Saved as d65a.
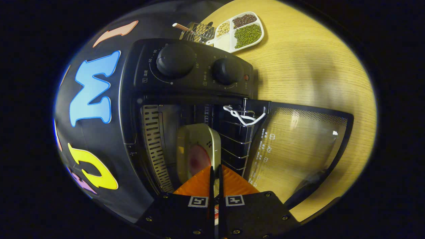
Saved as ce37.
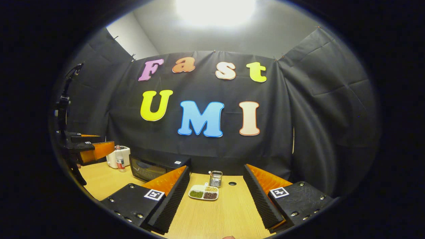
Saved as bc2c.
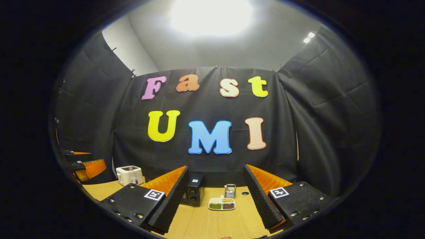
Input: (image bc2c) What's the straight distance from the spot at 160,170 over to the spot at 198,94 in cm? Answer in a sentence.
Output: The spot at 160,170 and the spot at 198,94 are 81.2 cm apart.
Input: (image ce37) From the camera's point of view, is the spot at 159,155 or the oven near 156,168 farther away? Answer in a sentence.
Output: Looking at the oven near 156,168 and the spot at 159,155, the one further back is the spot at 159,155.
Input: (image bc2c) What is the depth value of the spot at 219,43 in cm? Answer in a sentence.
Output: The z-distance from the camera to the spot at 219,43 is 176.6 cm.
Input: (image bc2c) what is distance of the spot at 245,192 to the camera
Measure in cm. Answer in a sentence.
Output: The spot at 245,192 sits 56.9 cm from the camera.
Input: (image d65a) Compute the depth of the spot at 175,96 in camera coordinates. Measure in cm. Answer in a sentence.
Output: The spot at 175,96 sits 10.0 cm from the camera.
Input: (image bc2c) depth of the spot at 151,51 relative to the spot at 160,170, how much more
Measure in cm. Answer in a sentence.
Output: The depth of the spot at 151,51 exceeds that of the spot at 160,170 by 110.5 cm.
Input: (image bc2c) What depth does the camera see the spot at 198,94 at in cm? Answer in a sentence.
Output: The distance between the lens and the spot at 198,94 is 91.7 cm.
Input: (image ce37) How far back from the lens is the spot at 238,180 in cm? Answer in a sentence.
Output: The image puts the spot at 238,180 at a depth of 61.1 cm.
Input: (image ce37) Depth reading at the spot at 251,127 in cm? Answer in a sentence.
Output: From the look of it, the spot at 251,127 is 73.3 cm from the camera.
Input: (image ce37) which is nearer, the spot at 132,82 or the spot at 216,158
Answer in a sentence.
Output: Out of the spot at 132,82 and the spot at 216,158, closest to the camera is the spot at 216,158.
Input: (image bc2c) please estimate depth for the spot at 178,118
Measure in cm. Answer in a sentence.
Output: The spot at 178,118 sits 84.3 cm from the camera.
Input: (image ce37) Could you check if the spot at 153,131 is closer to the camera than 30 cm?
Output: Nope.
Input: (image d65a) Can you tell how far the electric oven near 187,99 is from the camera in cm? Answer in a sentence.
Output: In camera coordinates, the electric oven near 187,99 has a depth of 10.8 cm.
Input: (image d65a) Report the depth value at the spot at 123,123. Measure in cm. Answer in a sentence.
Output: The z-distance from the camera to the spot at 123,123 is 7.5 cm.
